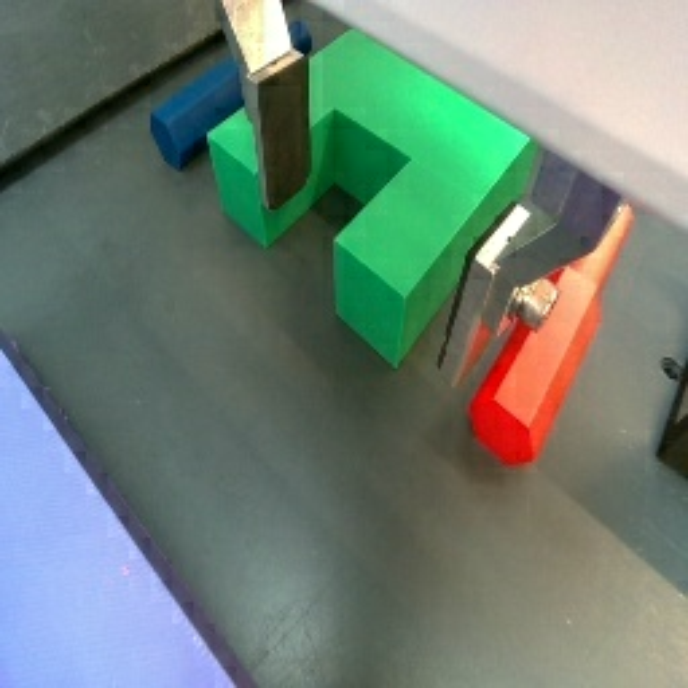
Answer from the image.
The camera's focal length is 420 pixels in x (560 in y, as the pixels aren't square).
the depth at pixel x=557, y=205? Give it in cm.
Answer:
About 9.4 cm from the camera.
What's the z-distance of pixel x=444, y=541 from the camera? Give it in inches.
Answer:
Its depth is about 5.0 in.
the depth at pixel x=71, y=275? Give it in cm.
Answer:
17.6 cm from the camera.
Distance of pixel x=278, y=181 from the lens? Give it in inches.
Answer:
I'd say 6.6 in.
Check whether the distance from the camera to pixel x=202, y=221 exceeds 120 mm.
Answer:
yep
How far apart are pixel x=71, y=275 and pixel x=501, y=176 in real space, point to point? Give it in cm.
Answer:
They're about 17.7 cm apart.
